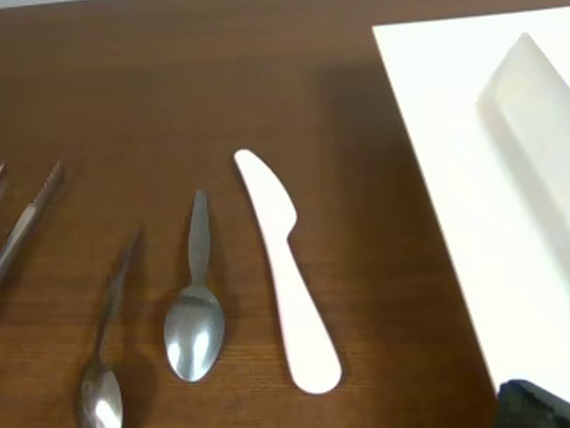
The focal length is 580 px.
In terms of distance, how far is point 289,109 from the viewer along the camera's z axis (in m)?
0.415

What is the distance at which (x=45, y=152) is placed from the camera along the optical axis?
39.7 cm

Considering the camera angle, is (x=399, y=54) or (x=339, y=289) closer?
(x=339, y=289)

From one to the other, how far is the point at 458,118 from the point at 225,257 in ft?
0.613

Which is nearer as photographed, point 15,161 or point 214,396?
point 214,396

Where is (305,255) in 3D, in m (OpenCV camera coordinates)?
(0.010, 0.022, 0.315)

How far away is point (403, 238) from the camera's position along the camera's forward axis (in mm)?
320

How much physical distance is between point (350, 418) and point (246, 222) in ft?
0.423

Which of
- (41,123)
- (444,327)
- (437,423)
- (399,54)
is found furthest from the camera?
(41,123)

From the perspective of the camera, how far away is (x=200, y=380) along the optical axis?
0.859 ft

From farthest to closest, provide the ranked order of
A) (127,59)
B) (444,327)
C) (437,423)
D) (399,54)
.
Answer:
(127,59) → (399,54) → (444,327) → (437,423)

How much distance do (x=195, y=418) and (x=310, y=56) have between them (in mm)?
313

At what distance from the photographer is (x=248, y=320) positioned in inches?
11.24

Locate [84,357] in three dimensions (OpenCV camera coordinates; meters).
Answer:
(-0.098, 0.070, 0.272)

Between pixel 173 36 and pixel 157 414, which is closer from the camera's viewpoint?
pixel 157 414

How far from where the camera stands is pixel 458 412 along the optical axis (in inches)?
9.76

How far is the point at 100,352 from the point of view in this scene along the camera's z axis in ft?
0.900

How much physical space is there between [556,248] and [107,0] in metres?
0.482

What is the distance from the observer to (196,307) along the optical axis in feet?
0.905

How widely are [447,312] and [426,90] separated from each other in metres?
0.168

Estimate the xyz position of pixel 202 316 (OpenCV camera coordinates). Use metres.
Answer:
(-0.040, 0.048, 0.271)

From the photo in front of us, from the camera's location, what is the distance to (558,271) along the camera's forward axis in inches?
11.79

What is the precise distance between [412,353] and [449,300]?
37mm
